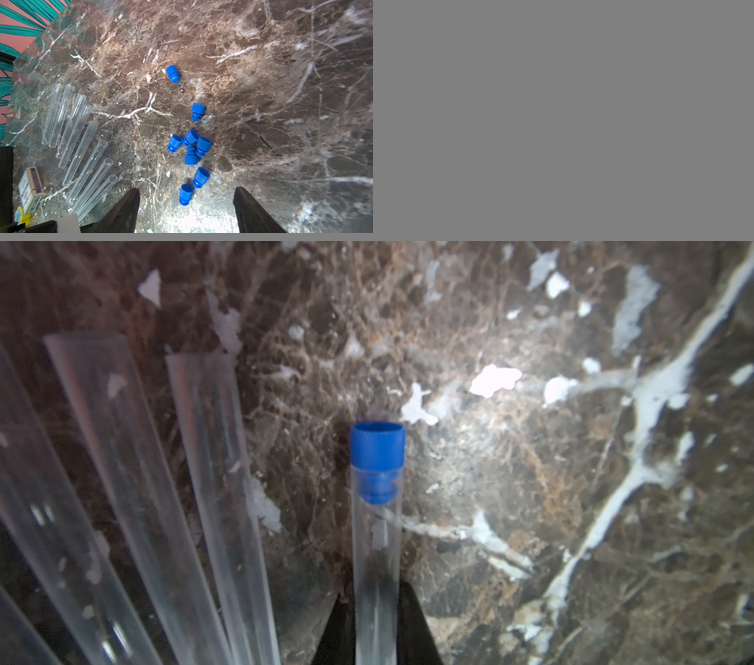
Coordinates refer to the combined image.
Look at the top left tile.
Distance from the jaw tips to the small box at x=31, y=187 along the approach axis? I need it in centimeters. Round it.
Approximately 15 centimeters.

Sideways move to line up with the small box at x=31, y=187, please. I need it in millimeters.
I'd say 374 millimeters left.

